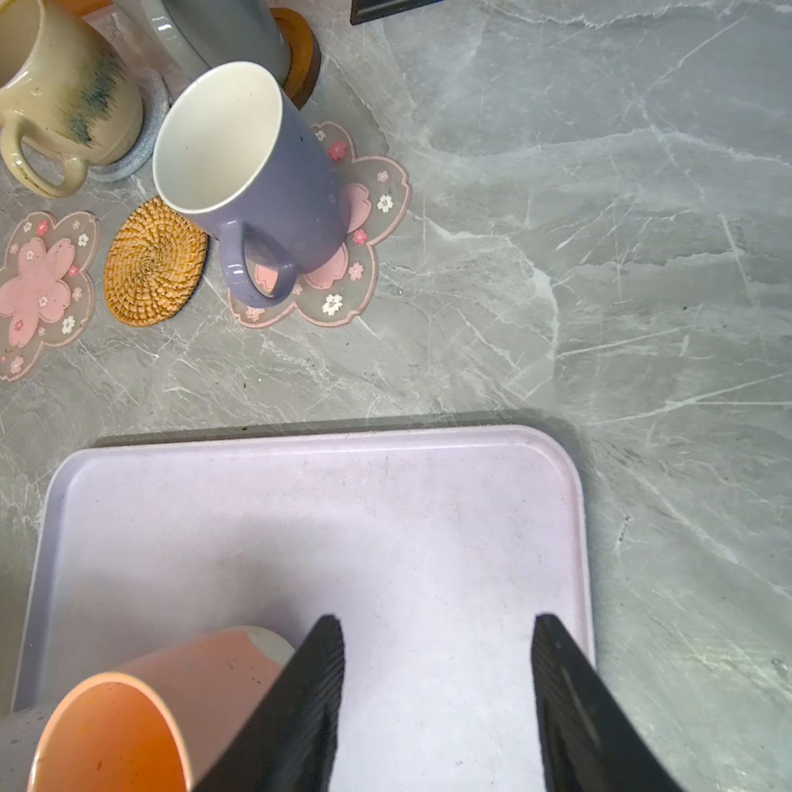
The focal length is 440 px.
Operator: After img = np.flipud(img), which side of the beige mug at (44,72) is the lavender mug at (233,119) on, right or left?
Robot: right
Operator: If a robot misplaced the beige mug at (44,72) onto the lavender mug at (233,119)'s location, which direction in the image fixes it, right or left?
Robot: left
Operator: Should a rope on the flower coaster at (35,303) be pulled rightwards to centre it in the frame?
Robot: yes
